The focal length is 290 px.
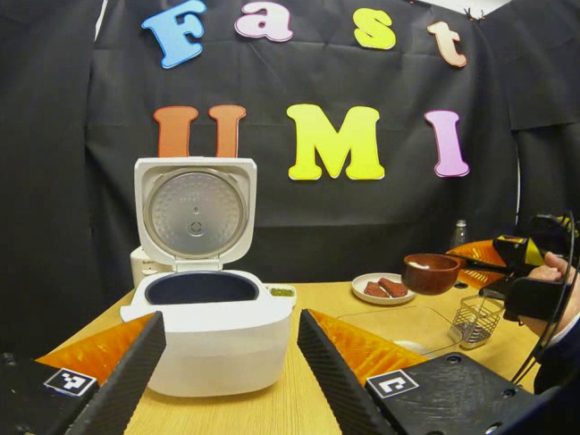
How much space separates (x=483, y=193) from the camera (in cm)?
104.1

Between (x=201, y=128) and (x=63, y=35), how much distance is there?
27.26 inches

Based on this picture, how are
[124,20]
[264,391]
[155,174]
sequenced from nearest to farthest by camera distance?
1. [264,391]
2. [155,174]
3. [124,20]

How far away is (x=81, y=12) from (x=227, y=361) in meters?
1.32

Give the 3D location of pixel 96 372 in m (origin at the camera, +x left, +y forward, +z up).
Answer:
(0.068, 0.073, -0.070)

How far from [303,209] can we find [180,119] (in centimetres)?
56.7

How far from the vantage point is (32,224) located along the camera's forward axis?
58.5cm

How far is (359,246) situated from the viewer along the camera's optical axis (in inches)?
39.84

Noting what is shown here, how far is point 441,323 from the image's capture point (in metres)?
0.59

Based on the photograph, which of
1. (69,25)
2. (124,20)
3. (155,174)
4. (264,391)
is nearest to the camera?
(264,391)

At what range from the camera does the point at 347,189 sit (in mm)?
993

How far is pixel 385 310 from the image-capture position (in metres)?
0.70

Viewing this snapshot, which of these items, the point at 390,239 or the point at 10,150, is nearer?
the point at 10,150

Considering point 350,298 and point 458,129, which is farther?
point 458,129

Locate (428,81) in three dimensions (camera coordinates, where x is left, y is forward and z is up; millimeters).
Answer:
(-617, 976, 619)

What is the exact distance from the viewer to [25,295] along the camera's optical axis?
0.54m

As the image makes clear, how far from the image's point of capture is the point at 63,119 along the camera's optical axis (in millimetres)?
666

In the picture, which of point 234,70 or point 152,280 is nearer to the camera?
point 152,280

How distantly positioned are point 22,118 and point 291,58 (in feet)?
3.18

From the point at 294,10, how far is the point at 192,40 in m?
0.45

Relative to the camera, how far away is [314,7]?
0.88m

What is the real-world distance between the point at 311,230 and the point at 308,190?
15.5 cm

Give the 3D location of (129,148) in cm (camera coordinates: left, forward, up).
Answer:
(55.9, 85.3, 26.8)
